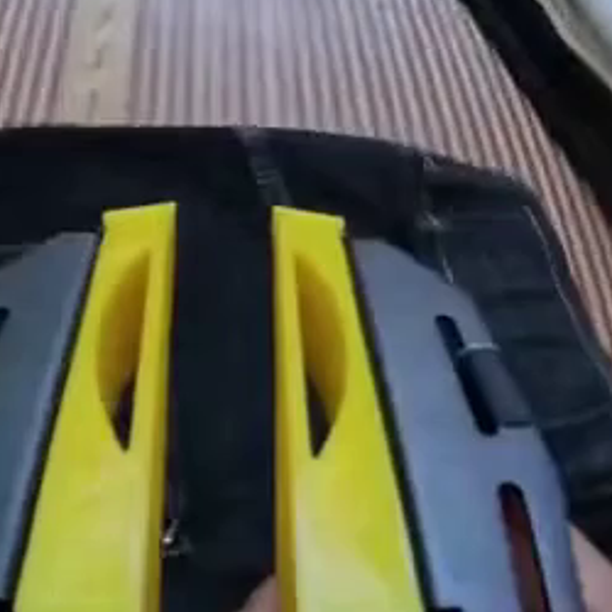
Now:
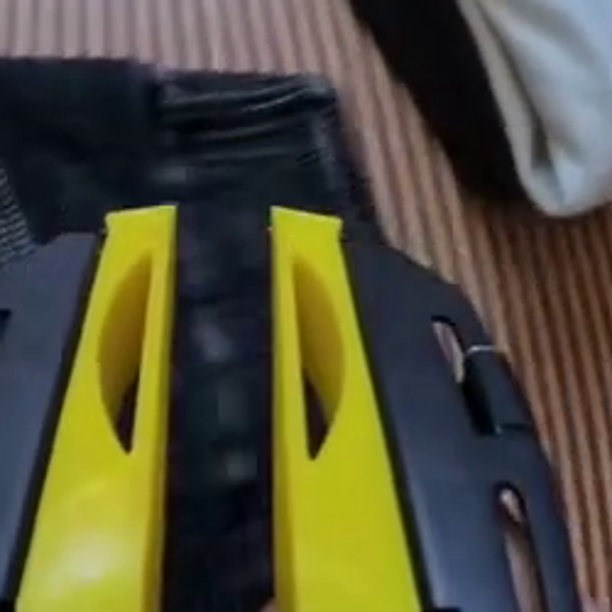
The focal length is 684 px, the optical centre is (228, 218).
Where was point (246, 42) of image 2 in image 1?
[474, 143]
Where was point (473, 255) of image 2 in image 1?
out of view
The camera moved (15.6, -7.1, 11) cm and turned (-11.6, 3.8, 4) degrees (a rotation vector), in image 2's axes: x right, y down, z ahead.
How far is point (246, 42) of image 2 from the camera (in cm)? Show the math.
Match in image 1: (474, 143)
Lens distortion: too large to triangulate
Depth ≈ 44.3 cm
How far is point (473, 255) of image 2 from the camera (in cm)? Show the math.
Match in image 1: out of view, so can't triangulate
Depth ≈ 41.1 cm
